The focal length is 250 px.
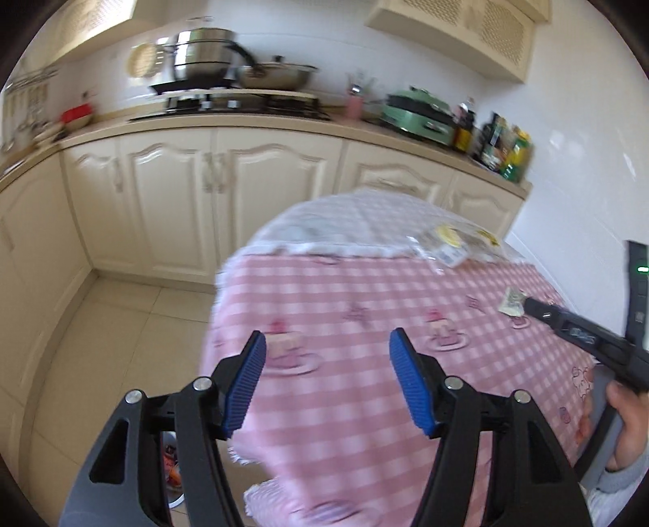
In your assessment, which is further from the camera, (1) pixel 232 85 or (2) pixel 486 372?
(1) pixel 232 85

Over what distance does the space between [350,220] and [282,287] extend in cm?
16.9

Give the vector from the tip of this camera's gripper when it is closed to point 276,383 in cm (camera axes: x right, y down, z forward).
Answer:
(-3.4, 4.3, 2.8)

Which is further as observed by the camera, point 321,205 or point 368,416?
point 321,205

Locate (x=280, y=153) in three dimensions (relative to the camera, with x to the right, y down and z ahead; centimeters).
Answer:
(-14.1, -35.9, 69.2)

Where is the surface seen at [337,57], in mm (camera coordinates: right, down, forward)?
(53, -1031, 872)

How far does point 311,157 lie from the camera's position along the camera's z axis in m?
0.705

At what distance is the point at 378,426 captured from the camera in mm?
145

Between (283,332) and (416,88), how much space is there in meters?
1.363

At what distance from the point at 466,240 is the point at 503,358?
0.578 ft

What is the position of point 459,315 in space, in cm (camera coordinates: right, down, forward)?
(14.8, 4.9, 24.7)

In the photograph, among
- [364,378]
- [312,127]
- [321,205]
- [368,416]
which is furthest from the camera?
[312,127]

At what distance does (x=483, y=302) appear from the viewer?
27.2 cm

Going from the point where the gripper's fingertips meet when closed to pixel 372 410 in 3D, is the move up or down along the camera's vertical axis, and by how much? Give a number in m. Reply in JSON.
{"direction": "down", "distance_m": 0.063}

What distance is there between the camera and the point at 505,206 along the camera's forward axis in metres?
0.833

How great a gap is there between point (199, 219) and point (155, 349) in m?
0.556

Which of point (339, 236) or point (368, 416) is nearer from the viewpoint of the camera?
point (368, 416)

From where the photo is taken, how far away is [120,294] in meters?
0.944

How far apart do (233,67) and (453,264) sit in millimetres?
1101

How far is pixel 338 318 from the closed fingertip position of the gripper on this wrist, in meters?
0.086

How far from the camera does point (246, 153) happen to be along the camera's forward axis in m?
0.681

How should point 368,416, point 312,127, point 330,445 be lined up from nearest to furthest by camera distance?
1. point 330,445
2. point 368,416
3. point 312,127

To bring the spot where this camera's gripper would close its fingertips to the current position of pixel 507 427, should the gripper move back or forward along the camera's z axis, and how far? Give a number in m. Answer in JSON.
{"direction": "back", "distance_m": 0.079}

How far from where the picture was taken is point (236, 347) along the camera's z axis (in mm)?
175

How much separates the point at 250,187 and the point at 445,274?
0.671 meters

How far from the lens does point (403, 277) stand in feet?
0.918

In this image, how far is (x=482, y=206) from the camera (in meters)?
0.837
